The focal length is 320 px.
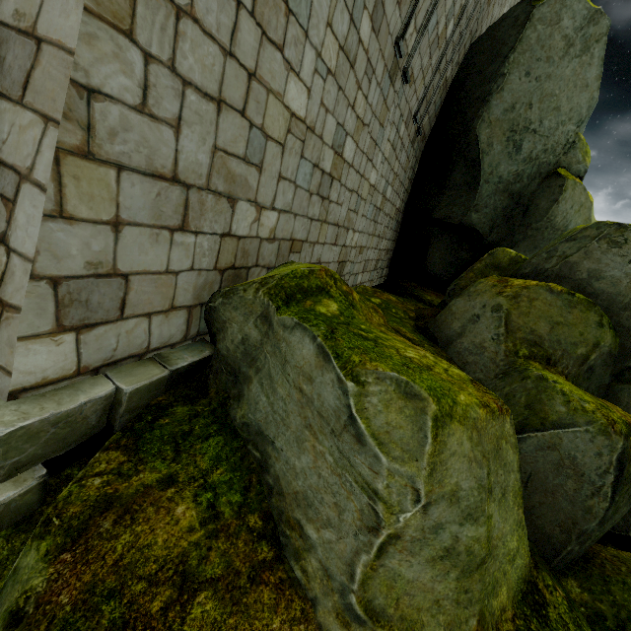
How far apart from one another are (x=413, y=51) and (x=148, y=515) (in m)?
8.67

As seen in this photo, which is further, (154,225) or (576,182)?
(576,182)

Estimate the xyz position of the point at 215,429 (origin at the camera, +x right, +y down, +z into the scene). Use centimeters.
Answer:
(-79, 90, 250)

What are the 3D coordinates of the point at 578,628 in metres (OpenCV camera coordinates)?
(1.62, 1.93, 1.95)

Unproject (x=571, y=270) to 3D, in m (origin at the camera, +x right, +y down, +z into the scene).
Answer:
(3.35, -0.59, 4.13)

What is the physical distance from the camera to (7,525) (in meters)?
1.93

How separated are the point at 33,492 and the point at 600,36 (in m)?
14.1

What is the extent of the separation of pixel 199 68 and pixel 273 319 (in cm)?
193

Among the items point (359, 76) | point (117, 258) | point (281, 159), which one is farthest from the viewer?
point (359, 76)

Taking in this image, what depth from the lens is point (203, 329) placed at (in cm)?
335

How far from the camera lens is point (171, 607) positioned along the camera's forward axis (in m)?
1.44

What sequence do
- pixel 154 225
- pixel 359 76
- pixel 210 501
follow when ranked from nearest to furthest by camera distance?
1. pixel 210 501
2. pixel 154 225
3. pixel 359 76

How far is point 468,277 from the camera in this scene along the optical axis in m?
5.60

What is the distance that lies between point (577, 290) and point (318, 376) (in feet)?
13.2

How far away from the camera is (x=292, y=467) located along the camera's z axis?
201 cm

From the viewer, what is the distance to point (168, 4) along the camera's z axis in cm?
196

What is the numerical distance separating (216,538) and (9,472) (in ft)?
4.35

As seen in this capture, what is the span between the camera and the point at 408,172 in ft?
34.3

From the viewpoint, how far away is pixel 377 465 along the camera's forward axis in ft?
5.32

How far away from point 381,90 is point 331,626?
7.08 meters

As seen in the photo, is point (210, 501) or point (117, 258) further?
point (117, 258)

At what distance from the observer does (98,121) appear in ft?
5.99

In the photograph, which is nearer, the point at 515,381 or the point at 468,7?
the point at 515,381
